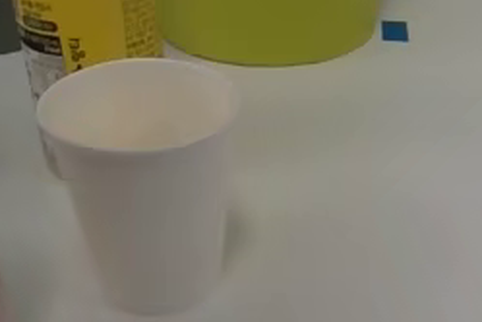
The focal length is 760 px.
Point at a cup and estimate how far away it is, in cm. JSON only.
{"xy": [146, 167], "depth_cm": 25.0}
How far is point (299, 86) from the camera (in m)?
0.471
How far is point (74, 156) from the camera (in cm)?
25.2
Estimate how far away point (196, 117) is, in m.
0.299
